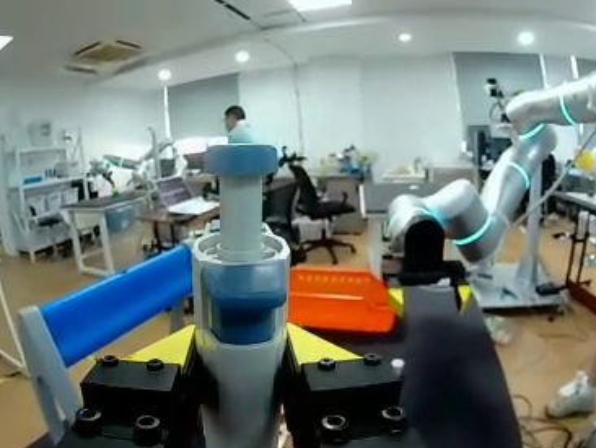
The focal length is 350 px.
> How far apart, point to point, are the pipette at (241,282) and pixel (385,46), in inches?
Around 207.3 in.
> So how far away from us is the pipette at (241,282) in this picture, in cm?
Around 7.8 cm.
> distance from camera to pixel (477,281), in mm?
Around 2377 mm.
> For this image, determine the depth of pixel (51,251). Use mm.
Around 3807 mm.
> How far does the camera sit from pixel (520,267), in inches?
Around 91.1 in.
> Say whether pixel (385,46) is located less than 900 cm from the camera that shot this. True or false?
True.
